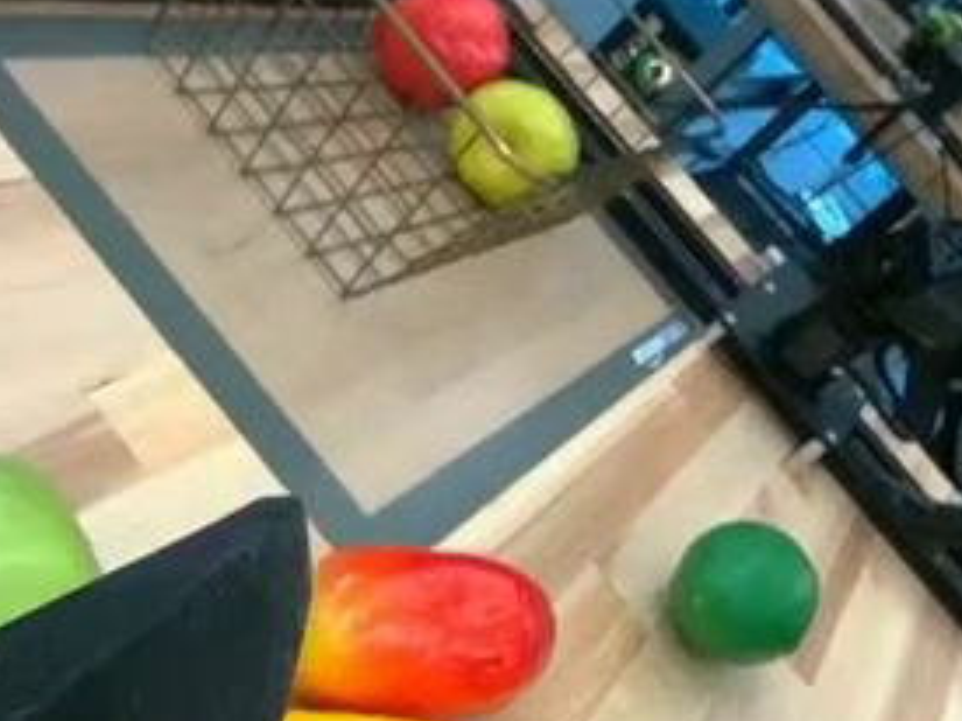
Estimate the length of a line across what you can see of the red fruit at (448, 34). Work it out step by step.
Real size ~ 8.2 cm
Edge pixels: (378, 74), (497, 7)
Apparent size = sqrt((497 - 378)**2 + (74 - 7)**2) = 137 px
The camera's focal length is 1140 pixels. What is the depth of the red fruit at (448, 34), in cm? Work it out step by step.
Depth = focal length * real size / apparent size = 1140 * 8.2 / 137 = 68.2 cm
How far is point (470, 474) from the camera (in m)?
0.527
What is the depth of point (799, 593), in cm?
54.8
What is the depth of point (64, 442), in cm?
38.2
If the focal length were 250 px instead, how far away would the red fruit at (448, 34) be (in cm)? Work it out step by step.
Depth = focal length * real size / apparent size = 250 * 8.2 / 137 = 15.0 cm
